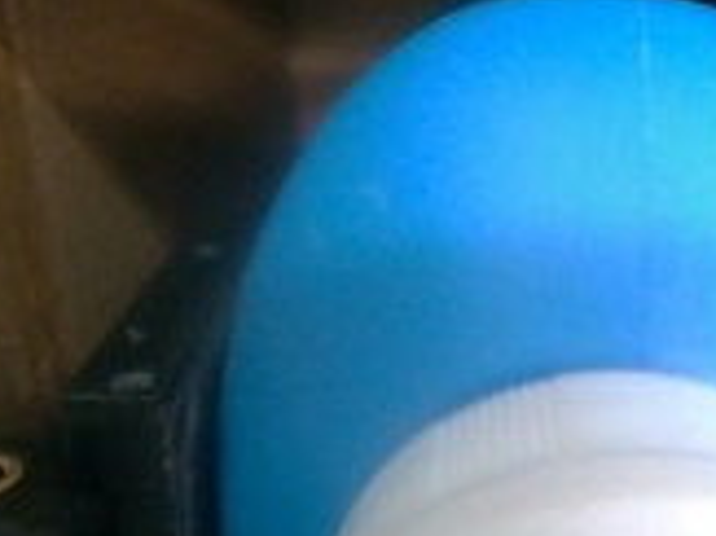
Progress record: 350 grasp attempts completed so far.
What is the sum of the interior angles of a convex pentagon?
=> The interior angles of a convex pentagon sum to 540 degrees.
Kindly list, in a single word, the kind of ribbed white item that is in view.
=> Cap
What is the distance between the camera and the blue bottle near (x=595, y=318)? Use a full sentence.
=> The scene depth at the blue bottle near (x=595, y=318) is 6.9 centimeters.
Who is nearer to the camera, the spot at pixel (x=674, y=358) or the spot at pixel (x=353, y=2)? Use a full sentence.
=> Between the spot at pixel (x=353, y=2) and the spot at pixel (x=674, y=358), the nearer to the camera turns out to be the spot at pixel (x=674, y=358).
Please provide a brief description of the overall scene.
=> A smooth, rounded blue object with a ribbed white part, resembling a bottle with a cap, fills much of the close-up view. A dark, scuffed, angular object stands on the left, in front of a brownish background. The image is somewhat blurry.
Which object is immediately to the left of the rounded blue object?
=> A dark, angular object with scuffs
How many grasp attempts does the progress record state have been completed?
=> 350 grasp attempts
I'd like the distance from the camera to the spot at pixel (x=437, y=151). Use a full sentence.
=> The depth of the spot at pixel (x=437, y=151) is 7.2 centimeters.
